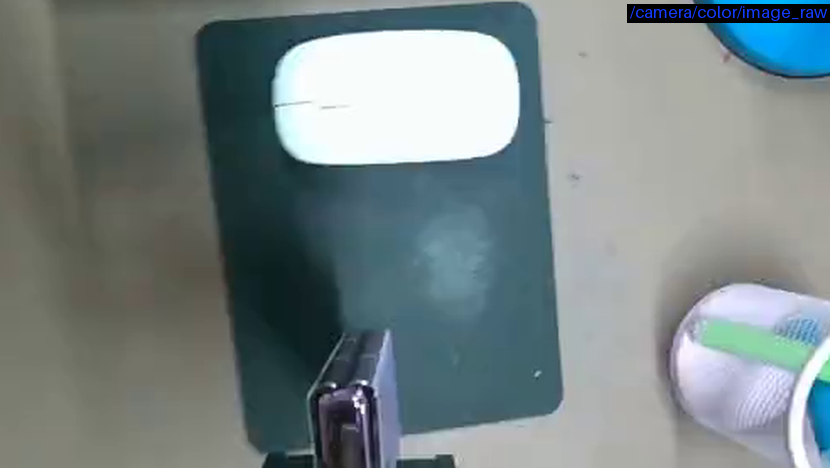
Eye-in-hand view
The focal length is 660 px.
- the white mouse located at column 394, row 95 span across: 58 mm
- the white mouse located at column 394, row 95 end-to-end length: 114 mm
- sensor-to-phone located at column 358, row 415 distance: 120 mm
